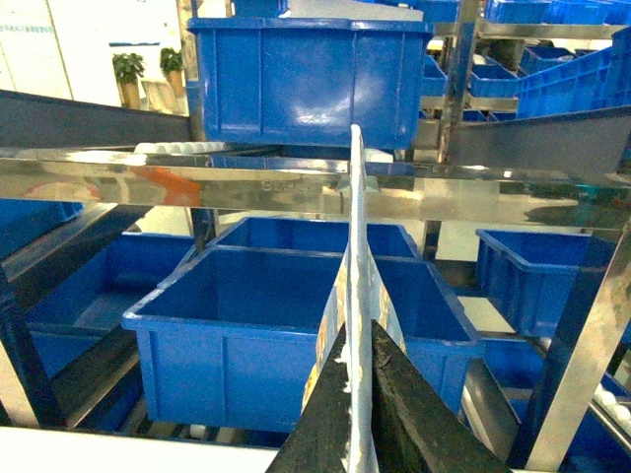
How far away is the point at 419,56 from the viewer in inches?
22.05

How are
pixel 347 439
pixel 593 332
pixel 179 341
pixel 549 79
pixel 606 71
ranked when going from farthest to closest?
pixel 549 79 → pixel 606 71 → pixel 179 341 → pixel 593 332 → pixel 347 439

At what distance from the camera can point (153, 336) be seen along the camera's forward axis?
51.7cm

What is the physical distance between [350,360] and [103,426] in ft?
2.382

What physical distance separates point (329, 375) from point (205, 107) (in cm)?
61.7

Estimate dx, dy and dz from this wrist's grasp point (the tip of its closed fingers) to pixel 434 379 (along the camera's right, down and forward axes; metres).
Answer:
(0.132, 0.153, 0.411)

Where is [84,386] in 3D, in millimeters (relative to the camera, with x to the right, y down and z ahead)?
(-385, 228, 624)

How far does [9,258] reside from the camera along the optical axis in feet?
1.883

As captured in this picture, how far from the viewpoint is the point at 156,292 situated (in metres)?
0.598

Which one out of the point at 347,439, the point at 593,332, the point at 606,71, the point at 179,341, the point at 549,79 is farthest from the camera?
the point at 549,79

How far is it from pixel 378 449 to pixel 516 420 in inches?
22.00

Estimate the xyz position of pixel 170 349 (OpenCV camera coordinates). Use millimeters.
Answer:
(-205, 139, 519)

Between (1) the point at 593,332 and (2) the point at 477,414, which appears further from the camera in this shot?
(2) the point at 477,414

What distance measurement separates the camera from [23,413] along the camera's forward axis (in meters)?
0.493

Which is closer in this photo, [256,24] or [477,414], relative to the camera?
[256,24]

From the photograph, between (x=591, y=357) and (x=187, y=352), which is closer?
(x=591, y=357)

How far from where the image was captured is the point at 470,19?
86.5 centimetres

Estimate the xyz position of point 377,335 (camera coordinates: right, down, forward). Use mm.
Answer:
(11, 20, 87)

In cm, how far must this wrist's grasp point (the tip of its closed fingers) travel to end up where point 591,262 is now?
34.7

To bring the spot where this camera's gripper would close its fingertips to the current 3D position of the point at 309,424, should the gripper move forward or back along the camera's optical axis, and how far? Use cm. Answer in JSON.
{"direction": "back", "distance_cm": 3.5}

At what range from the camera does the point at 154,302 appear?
1.890ft

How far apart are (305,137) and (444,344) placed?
0.363 meters

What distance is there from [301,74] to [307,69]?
0.036 ft

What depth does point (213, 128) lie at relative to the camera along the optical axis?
0.622m

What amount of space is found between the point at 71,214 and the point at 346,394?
82.7 cm

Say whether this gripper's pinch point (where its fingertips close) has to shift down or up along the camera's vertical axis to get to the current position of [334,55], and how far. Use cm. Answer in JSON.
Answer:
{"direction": "up", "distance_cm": 29.4}

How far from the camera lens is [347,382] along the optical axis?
0.241 feet
